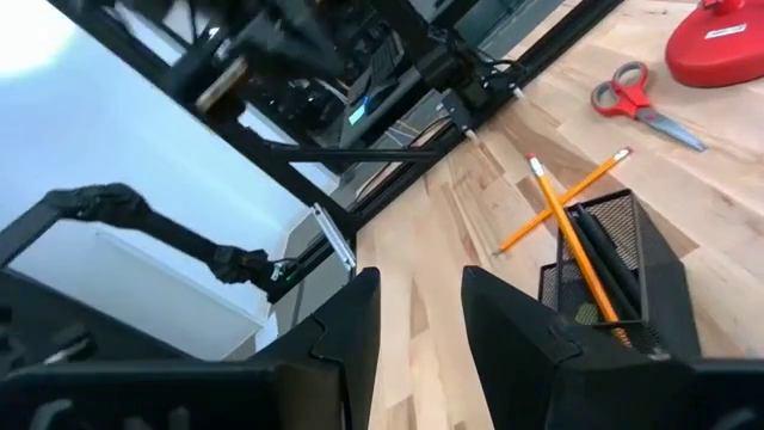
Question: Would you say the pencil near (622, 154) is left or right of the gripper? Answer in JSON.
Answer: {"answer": "right"}

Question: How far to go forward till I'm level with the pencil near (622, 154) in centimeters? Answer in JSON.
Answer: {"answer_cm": 33.3}

